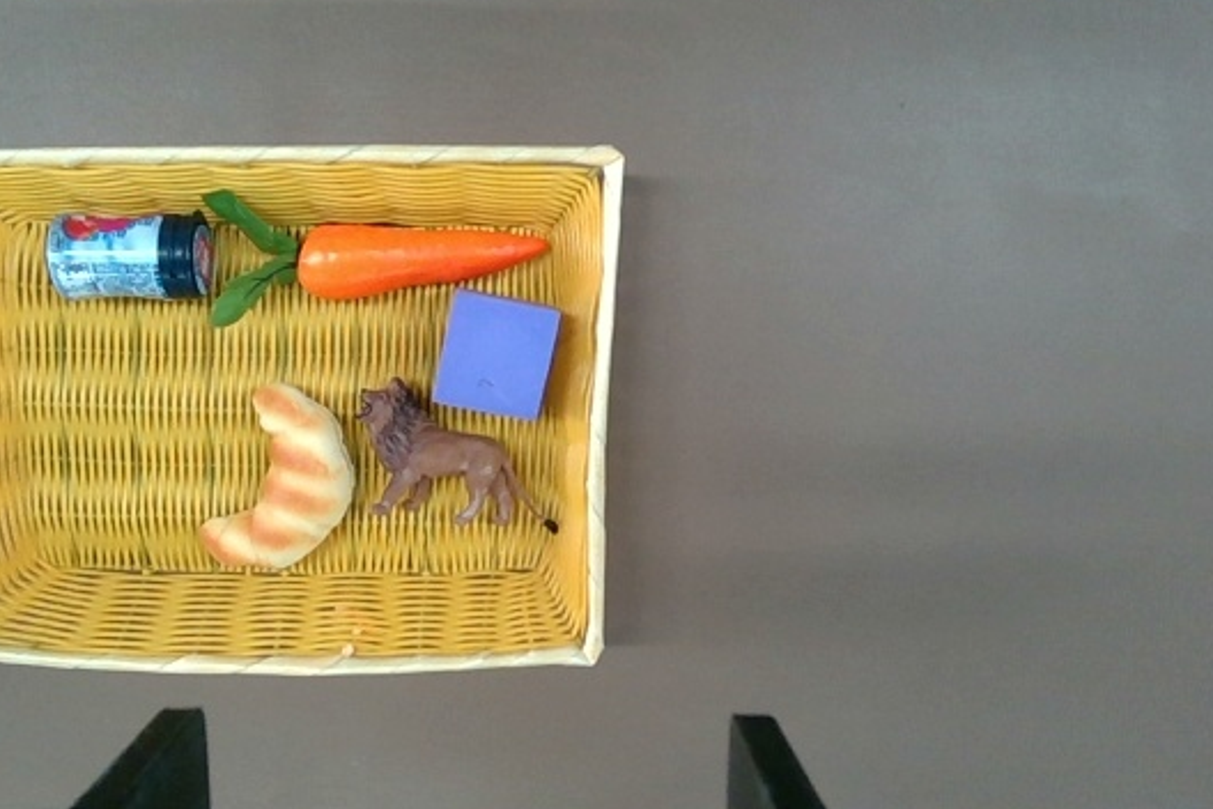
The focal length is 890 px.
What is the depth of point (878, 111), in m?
0.53
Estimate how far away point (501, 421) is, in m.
0.54
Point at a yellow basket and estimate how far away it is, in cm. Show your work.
Position in the image: (79, 430)
Opposite edges: (250, 150), (250, 669)
Apparent span = 669 − 150 = 519 px
True span ≈ 29.0 cm
Depth = focal length × true span / apparent span = 890 × 29.0 / 519 = 49.7 cm
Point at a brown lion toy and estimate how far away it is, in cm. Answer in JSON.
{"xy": [416, 447], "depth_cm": 52.2}
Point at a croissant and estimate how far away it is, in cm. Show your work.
Position in the image: (308, 486)
Opposite edges: (255, 564), (318, 406)
Apparent span = √((318 − 255)² + (564 − 406)²) = 170 px
True span ≈ 10.2 cm
Depth = focal length × true span / apparent span = 890 × 10.2 / 170 = 53.4 cm
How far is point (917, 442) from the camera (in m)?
0.56
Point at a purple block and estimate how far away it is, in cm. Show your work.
Position in the image: (497, 338)
Opposite edges: (485, 411), (507, 300)
Apparent span = √((507 − 485)² + (411 − 300)²) = 113 px
True span ≈ 6.1 cm
Depth = focal length × true span / apparent span = 890 × 6.1 / 113 = 48.0 cm
